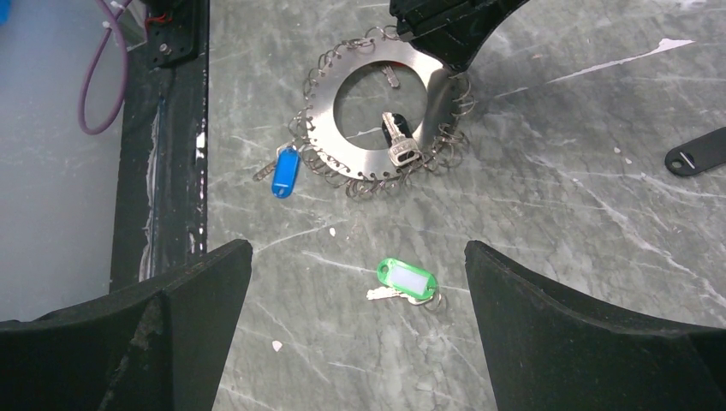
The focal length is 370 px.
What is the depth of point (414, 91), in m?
0.33
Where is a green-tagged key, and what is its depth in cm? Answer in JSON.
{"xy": [404, 277], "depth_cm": 28.8}
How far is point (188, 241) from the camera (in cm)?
36.9
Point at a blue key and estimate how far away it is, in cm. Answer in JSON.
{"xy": [288, 160], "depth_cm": 35.0}
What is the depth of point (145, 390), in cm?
8.1
